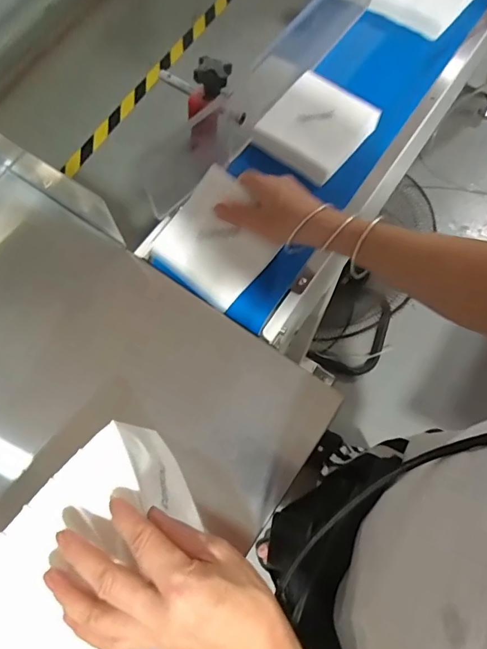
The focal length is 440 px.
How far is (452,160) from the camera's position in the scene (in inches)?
58.61

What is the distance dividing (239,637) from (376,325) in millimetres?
1064

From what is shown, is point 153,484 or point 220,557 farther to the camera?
point 153,484

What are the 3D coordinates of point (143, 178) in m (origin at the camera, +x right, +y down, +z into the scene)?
(-0.401, -0.589, 1.772)

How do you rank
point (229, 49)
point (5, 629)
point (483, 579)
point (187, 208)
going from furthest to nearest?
1. point (229, 49)
2. point (187, 208)
3. point (5, 629)
4. point (483, 579)

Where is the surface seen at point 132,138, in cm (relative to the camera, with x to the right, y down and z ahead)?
(-43.3, -72.5, 170.8)

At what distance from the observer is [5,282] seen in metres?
0.662

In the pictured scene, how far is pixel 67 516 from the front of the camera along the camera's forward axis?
32.2 cm

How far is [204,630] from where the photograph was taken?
264 millimetres

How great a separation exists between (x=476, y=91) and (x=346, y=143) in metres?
1.375

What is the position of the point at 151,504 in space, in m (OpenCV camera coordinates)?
(-0.069, 0.136, 0.337)

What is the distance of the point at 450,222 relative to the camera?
1.463 m

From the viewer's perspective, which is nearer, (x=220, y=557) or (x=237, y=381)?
(x=220, y=557)

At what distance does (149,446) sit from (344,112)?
46.8 centimetres

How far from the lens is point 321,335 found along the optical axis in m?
1.289

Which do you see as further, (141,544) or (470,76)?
(470,76)

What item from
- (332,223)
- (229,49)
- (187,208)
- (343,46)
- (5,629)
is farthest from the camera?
(229,49)

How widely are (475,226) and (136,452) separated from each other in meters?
1.487

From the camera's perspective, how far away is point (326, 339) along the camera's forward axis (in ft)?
4.285

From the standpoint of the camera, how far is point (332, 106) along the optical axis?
56.7cm

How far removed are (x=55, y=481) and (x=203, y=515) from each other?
0.239m

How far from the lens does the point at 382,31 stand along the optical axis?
2.101ft

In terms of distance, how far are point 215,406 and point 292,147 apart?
0.331 meters
